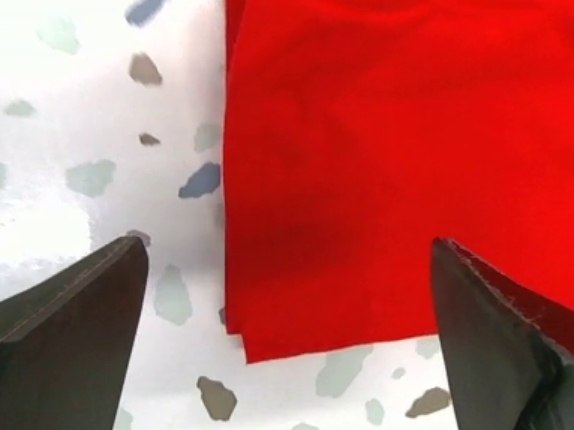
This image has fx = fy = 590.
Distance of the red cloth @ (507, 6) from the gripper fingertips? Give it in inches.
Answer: 4.5 inches.
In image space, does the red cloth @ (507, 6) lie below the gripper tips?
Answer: No.
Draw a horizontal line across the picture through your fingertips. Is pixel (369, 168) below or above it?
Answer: Above.
